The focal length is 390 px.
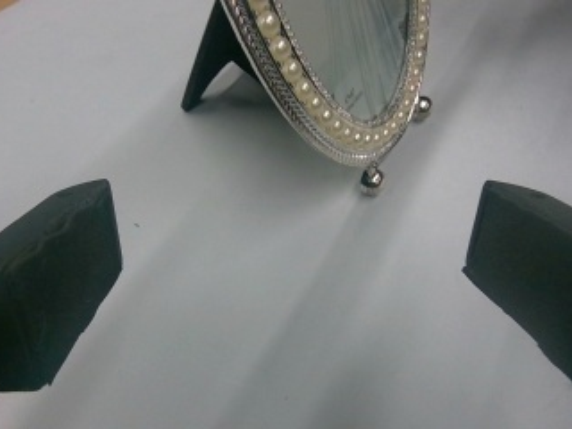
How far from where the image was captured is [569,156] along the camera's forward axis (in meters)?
0.187

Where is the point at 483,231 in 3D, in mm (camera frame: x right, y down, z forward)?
(42, 4, 83)

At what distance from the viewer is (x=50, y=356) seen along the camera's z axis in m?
0.066

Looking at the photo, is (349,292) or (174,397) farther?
(349,292)

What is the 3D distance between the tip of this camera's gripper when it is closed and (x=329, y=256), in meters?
0.052

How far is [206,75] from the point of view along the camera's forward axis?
0.680 ft

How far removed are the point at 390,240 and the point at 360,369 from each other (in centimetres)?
5.5

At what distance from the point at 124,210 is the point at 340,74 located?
0.115 metres

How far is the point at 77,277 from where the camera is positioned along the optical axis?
73 millimetres

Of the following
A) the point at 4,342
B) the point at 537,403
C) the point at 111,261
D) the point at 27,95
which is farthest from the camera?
the point at 27,95

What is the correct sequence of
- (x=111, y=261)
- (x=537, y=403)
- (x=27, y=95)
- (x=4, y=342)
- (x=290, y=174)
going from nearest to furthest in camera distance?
(x=4, y=342) < (x=111, y=261) < (x=537, y=403) < (x=290, y=174) < (x=27, y=95)

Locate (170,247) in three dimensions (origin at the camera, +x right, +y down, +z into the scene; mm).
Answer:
(-51, 15, 167)

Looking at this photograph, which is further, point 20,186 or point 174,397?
point 20,186

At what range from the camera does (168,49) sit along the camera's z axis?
0.855 feet

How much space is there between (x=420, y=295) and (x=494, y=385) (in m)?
0.036

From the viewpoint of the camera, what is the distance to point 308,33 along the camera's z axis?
0.133 m

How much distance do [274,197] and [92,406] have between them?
0.109 metres

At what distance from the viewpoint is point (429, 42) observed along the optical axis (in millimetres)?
249

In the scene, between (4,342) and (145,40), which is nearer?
(4,342)

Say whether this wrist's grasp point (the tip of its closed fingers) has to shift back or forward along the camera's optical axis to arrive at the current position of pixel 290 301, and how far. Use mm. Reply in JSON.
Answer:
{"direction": "forward", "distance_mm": 38}

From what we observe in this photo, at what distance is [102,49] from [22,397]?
229 mm

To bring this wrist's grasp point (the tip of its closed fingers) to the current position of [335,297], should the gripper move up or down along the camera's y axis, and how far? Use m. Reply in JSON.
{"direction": "down", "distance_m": 0.026}

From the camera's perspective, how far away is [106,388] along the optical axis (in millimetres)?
134

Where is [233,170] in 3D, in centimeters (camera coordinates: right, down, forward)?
(-2.7, -2.2, 19.2)

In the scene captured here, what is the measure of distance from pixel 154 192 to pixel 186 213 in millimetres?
22

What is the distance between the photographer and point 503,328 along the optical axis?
14.2 centimetres

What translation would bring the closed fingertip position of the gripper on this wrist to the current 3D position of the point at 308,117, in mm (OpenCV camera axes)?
(3, -40, 23)
